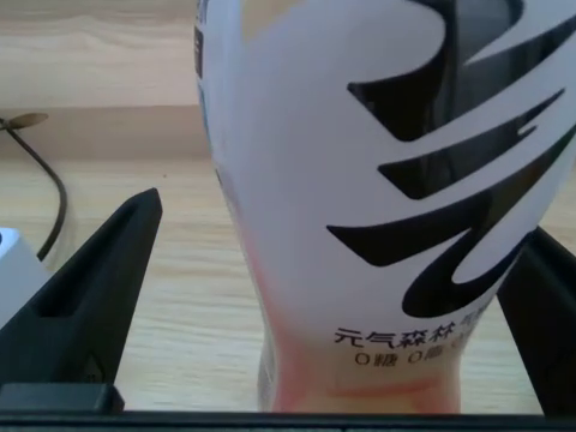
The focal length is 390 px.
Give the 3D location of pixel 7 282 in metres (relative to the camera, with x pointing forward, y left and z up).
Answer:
(0.159, 0.114, -0.027)

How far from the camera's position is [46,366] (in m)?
0.064

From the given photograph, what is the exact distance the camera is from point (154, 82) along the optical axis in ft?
1.507

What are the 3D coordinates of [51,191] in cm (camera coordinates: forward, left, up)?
(33.5, 20.3, 2.1)

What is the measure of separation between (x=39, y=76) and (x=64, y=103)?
3.9cm

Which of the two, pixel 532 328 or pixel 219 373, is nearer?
pixel 532 328

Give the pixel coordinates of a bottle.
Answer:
[385,180]

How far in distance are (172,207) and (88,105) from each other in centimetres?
27.5

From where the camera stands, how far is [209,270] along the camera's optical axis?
24.5 centimetres

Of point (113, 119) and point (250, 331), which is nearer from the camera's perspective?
point (250, 331)

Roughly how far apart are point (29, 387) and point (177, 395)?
134 mm

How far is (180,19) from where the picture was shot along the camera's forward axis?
41.5cm

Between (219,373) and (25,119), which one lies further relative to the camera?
(25,119)

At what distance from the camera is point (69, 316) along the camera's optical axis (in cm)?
7.8

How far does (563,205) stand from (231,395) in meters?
0.252

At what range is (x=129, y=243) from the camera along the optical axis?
0.095 metres

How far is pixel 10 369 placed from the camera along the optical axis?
2.52 inches

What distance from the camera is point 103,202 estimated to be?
31.4cm
